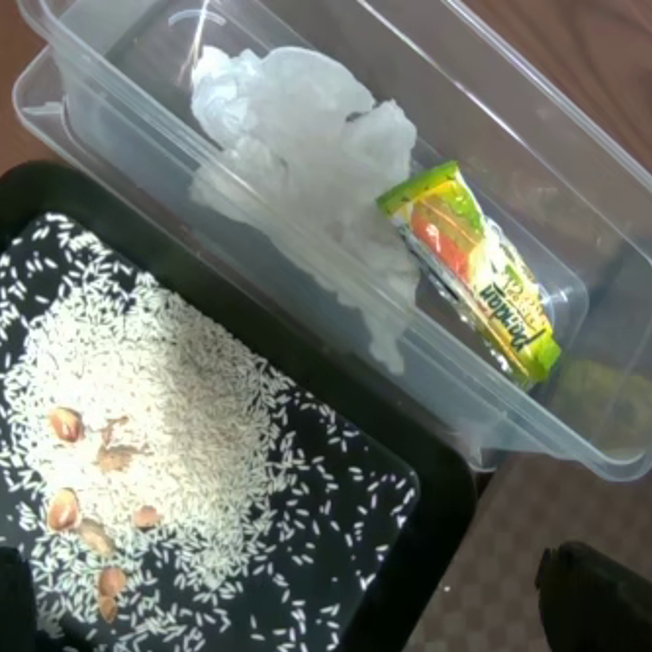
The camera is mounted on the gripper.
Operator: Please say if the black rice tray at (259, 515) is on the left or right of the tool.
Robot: Left!
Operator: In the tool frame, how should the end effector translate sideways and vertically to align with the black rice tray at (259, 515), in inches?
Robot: Shift 0.4 inches to the left and 5.6 inches down.
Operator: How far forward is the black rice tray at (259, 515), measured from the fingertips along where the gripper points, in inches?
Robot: About 7.2 inches, forward only.
